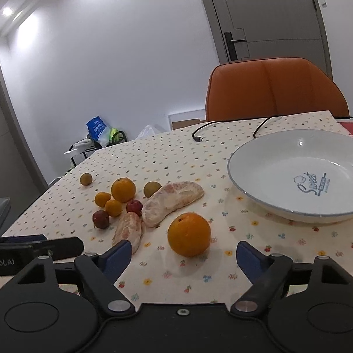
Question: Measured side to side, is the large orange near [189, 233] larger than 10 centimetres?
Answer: no

